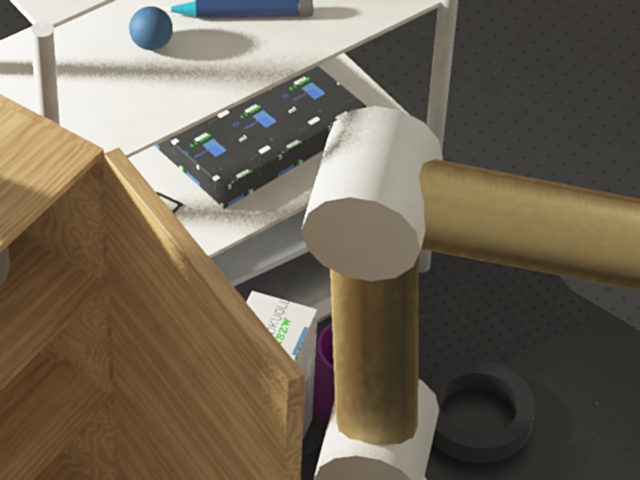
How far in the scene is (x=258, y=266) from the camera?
2375 millimetres

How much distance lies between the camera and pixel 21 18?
3.849 meters

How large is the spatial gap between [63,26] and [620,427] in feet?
2.215

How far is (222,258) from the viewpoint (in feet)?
7.811

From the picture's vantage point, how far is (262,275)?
226.0 cm

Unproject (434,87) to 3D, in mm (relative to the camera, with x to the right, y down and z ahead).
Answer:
(109, -146, 2194)

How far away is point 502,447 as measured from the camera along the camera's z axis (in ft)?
7.260

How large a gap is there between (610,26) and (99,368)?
2.164 m

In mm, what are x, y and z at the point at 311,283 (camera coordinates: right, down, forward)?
(-9, 44, 2319)

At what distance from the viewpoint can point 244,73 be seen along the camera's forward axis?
204.2cm

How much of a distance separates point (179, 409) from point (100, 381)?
5.66 inches

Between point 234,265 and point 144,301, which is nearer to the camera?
point 144,301

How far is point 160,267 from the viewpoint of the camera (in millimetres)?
1680

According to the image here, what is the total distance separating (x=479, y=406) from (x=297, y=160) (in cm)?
30.6

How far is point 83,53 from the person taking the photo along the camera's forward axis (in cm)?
205.2

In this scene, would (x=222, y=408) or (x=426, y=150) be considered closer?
(x=222, y=408)

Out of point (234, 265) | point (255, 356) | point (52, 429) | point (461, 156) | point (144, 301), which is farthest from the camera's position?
point (461, 156)
